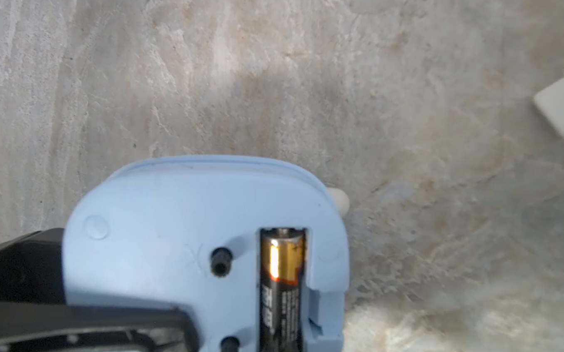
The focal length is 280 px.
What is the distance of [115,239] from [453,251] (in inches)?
4.57

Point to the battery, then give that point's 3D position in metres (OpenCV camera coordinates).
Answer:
[280,290], at (0.000, 0.034, 0.086)

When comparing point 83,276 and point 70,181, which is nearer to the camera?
point 83,276

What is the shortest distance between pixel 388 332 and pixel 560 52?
110 mm

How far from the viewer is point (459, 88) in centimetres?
10.0

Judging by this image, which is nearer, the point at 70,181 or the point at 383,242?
the point at 383,242

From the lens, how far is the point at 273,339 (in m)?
0.086

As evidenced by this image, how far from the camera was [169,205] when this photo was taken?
0.080m

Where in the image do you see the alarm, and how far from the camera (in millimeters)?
(171,277), 83 millimeters

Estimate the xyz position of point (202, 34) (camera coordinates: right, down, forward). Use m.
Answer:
(-0.040, -0.066, 0.148)

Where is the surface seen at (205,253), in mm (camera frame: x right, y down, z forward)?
(-23, 22, 83)

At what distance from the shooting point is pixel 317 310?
0.294ft

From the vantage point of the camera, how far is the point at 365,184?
117 mm

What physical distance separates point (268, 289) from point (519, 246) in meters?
0.088

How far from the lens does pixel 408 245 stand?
11.1cm

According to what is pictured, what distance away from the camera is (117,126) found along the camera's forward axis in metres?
0.186

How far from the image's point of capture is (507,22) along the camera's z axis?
0.093 m

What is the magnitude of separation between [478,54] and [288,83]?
2.80 inches

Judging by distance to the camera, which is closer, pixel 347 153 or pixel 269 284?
pixel 269 284
